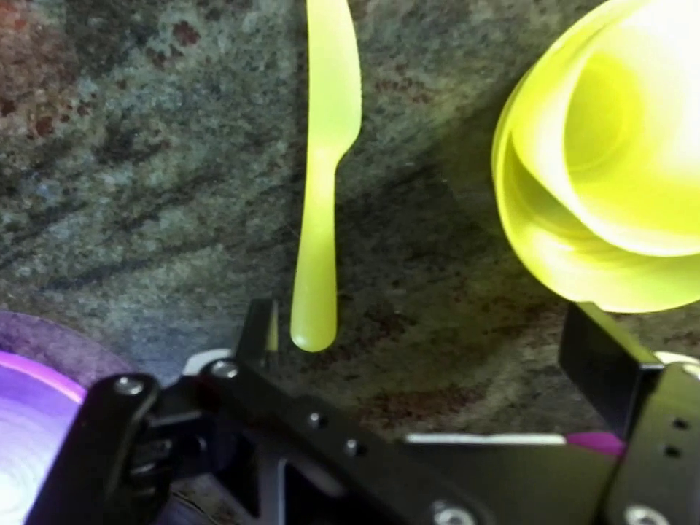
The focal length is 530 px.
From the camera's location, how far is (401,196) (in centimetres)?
25.0

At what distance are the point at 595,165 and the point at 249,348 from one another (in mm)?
187

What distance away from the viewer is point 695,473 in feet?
0.270

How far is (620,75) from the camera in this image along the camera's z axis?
0.232 metres

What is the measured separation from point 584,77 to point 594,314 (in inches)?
5.06

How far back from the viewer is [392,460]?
0.081m

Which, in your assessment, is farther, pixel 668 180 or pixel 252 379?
pixel 668 180

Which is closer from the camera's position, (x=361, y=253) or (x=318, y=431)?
(x=318, y=431)

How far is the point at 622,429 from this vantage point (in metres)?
0.134

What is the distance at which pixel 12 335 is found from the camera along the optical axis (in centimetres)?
26.1

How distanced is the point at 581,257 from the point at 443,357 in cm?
8.2

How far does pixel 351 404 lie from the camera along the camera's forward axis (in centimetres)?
28.5

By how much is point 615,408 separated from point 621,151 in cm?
14.5

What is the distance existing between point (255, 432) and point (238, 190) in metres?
0.168

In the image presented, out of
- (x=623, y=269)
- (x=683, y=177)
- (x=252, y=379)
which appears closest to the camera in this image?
(x=252, y=379)

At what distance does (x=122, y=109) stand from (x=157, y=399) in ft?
0.553

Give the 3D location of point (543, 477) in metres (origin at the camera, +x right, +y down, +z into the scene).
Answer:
(0.031, 0.035, 0.089)

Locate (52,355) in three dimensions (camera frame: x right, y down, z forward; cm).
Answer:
(-15.3, 4.8, 26.6)

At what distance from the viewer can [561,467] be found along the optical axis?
0.300ft

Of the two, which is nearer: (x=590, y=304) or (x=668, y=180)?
(x=590, y=304)

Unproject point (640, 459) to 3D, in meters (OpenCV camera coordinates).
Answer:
(0.044, 0.030, 0.084)

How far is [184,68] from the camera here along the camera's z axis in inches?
8.90

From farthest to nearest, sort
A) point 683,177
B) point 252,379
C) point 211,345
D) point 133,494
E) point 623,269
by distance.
point 211,345
point 623,269
point 683,177
point 252,379
point 133,494
